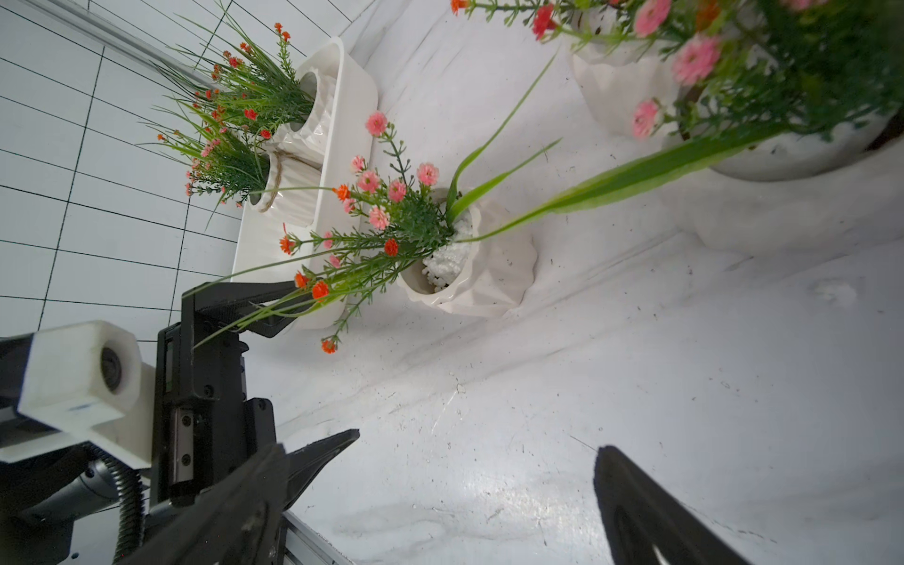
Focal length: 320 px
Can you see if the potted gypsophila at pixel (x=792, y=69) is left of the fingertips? no
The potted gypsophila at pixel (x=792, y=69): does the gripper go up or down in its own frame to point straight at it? It's up.
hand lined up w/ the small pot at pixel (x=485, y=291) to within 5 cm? yes
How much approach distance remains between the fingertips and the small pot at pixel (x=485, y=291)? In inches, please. About 5.2 in.
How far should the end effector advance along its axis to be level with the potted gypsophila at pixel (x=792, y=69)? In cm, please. Still 4.7 cm.
